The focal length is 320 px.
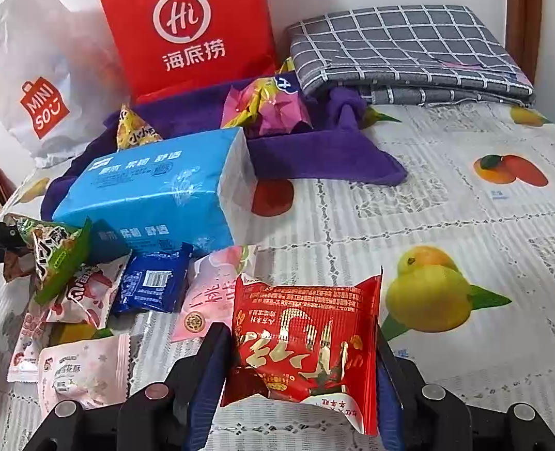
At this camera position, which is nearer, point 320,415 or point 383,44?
point 320,415

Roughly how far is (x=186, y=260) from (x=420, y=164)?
0.209 metres

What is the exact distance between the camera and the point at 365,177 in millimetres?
249

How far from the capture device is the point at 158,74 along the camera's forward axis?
422 mm

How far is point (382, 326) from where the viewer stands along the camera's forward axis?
157 mm

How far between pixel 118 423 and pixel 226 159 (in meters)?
0.173

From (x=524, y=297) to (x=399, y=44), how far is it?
40.3 centimetres

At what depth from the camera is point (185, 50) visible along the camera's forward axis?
0.398 metres

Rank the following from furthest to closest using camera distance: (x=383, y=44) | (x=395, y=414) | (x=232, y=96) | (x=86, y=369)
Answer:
(x=383, y=44), (x=232, y=96), (x=86, y=369), (x=395, y=414)

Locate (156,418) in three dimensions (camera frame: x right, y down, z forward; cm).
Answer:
(-3.0, 4.5, 6.2)

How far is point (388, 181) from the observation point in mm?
239

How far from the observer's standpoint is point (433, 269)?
0.177 m

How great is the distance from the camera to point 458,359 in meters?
0.132

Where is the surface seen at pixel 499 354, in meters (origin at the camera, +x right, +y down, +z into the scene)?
(0.115, 0.065, 0.126)

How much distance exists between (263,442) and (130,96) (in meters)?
0.530

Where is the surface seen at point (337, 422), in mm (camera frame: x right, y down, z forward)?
(27, 90, 124)

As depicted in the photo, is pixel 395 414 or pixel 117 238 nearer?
pixel 395 414

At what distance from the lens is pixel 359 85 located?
340mm

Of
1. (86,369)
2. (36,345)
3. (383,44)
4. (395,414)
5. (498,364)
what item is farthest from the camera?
(383,44)

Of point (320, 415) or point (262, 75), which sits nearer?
point (320, 415)

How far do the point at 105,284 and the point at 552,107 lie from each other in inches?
27.90

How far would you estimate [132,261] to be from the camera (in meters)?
0.215

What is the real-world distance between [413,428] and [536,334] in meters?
0.131
